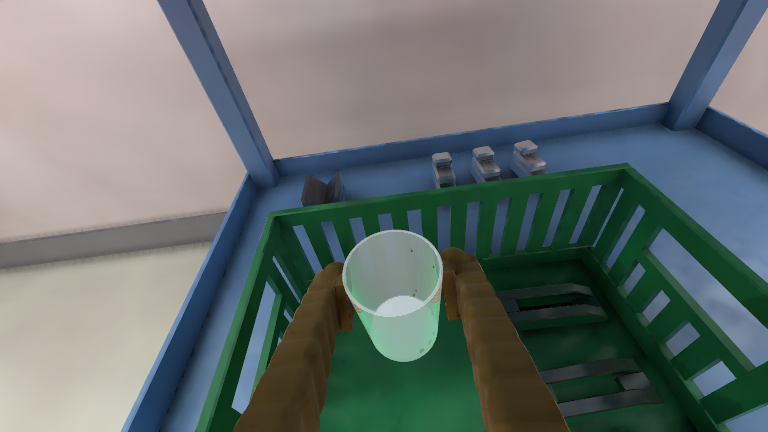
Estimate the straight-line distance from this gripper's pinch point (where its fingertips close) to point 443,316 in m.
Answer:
0.094

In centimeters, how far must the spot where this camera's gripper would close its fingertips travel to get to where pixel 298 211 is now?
10.2

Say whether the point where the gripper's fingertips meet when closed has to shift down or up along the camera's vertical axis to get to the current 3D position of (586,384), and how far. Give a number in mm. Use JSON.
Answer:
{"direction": "down", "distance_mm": 81}

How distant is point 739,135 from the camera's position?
408 millimetres

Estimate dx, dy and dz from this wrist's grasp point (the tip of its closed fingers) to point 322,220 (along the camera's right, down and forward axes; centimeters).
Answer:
(-6.2, -4.6, 3.7)

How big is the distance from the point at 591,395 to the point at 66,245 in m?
1.298

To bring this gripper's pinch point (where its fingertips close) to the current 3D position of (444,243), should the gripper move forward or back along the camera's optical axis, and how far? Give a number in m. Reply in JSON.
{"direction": "forward", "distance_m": 0.139}

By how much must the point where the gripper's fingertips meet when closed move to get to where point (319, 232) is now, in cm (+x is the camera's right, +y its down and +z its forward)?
(-6.7, -3.5, 4.8)

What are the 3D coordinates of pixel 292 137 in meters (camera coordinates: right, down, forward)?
(-0.218, -0.187, 0.727)

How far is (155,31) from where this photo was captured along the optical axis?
0.568 m

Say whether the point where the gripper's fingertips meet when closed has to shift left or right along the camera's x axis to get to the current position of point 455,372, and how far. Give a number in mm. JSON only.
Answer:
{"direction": "right", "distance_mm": 51}

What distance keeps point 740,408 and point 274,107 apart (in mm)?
758

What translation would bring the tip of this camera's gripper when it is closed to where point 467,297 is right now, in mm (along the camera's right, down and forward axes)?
(33, -9, -73)

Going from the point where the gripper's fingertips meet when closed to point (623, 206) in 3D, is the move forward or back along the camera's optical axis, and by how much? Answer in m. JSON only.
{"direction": "forward", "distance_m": 0.023}

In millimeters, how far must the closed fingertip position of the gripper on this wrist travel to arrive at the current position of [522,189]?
130

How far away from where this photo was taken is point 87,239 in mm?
900

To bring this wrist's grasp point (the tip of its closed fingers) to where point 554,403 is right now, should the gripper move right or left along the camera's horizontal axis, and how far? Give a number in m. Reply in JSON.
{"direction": "right", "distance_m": 0.035}

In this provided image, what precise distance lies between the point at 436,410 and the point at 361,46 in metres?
0.614

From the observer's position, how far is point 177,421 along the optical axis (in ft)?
0.861

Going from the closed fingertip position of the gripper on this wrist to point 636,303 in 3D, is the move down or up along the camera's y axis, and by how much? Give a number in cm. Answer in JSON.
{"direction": "down", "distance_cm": 2.2}
